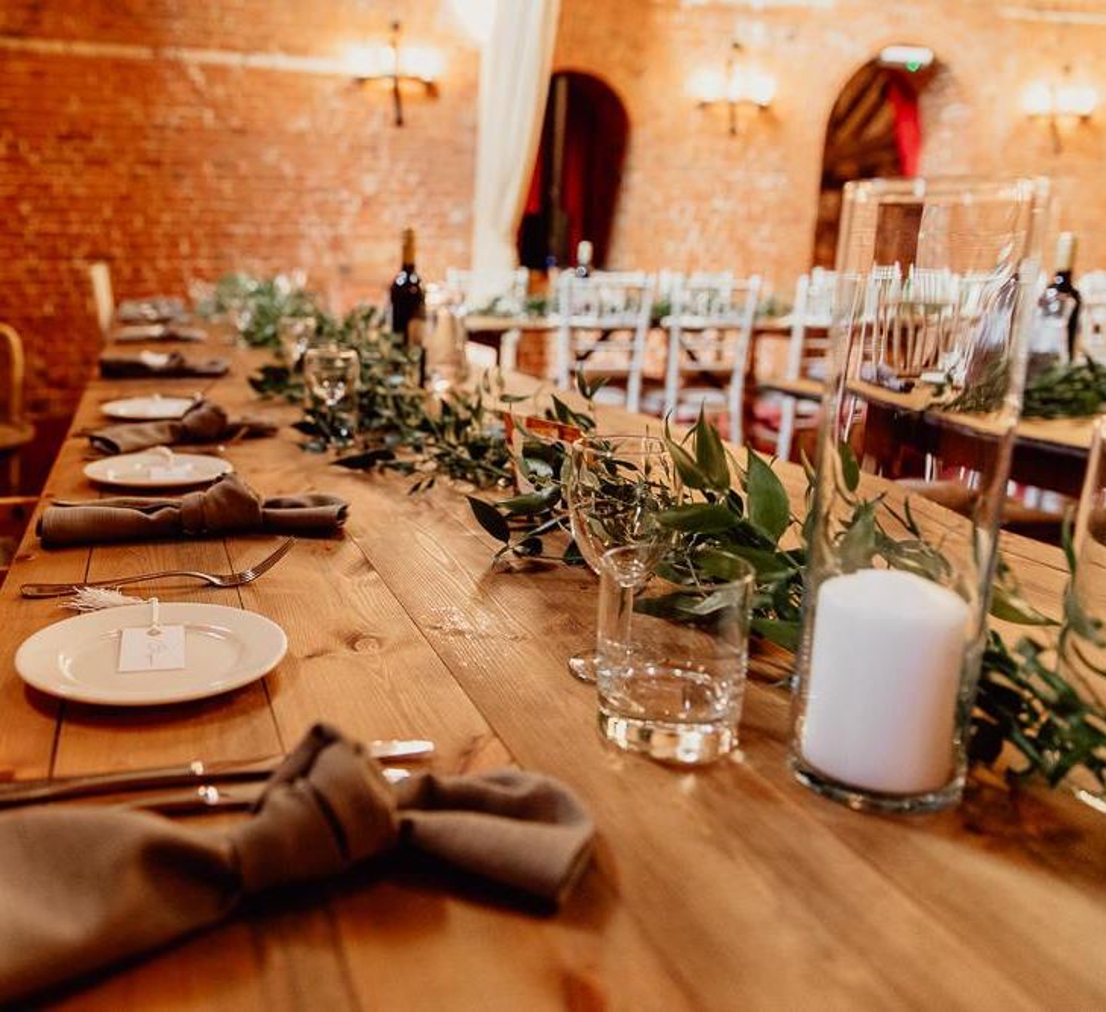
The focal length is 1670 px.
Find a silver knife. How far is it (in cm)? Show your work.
Pixel: (213, 798)
Opposite edges: (113, 807), (410, 774)
Span in pixels = sqrt((410 - 113)^2 + (807 - 774)^2) = 299 px
Physical span: about 16.5 cm
Distance = focal length * physical span / span in pixels = 1670 * 16.5 / 299 = 92.2 cm
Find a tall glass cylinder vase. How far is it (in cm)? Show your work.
Pixel: (911, 484)
Opposite edges: (870, 807), (952, 179)
Span in pixels = sqrt((952 - 870)^2 + (807 - 179)^2) = 633 px
Physical span: about 36.6 cm
Distance = focal length * physical span / span in pixels = 1670 * 36.6 / 633 = 96.6 cm
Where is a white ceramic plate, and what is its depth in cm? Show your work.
Pixel: (97, 656)
Opposite edges: (15, 665), (285, 647)
Span in pixels = sqrt((285 - 15)^2 + (665 - 647)^2) = 271 px
Physical span: about 17.5 cm
Distance = focal length * physical span / span in pixels = 1670 * 17.5 / 271 = 107.8 cm
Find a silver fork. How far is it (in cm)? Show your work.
Pixel: (147, 577)
Opposite edges: (20, 592), (290, 550)
Span in pixels = sqrt((290 - 20)^2 + (592 - 550)^2) = 273 px
Physical span: about 20.7 cm
Distance = focal length * physical span / span in pixels = 1670 * 20.7 / 273 = 126.6 cm
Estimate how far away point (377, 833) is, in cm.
86.4
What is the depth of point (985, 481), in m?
0.958
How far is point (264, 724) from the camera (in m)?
1.016
